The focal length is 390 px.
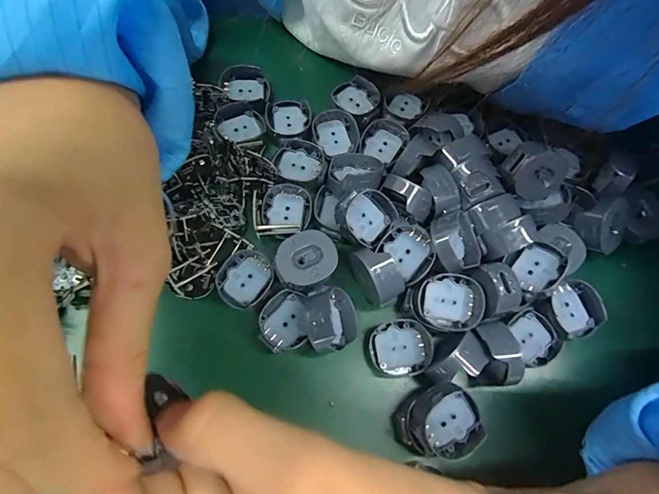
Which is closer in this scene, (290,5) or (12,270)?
(12,270)

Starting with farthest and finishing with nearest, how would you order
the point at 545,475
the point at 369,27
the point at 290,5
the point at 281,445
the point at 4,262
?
the point at 290,5 → the point at 369,27 → the point at 545,475 → the point at 281,445 → the point at 4,262

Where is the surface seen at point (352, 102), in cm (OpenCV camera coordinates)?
(1.3, -8.3, 22.6)

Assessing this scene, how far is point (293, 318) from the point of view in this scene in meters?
0.18

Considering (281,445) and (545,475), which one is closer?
(281,445)

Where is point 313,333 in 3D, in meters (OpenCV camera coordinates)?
(-0.007, 0.037, 0.167)

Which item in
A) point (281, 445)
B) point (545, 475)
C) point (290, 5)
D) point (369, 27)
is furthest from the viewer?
point (290, 5)

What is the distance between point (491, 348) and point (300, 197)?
4.46 inches

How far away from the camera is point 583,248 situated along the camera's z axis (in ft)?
0.66

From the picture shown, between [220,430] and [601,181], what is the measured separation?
224mm

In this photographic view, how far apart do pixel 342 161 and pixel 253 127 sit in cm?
5.3

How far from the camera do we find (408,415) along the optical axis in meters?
0.17

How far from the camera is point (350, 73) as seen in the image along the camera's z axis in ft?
0.76

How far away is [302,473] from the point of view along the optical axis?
0.08 metres

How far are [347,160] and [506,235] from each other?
0.09 meters

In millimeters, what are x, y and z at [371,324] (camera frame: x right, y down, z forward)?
(20, 38, 193)

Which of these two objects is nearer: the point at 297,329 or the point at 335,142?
the point at 297,329

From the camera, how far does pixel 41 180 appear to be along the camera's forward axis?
0.08 metres

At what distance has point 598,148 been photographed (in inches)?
8.73

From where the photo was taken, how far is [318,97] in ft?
0.77

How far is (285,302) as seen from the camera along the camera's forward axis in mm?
187

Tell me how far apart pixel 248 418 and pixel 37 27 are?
0.365ft

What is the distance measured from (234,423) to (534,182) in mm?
178
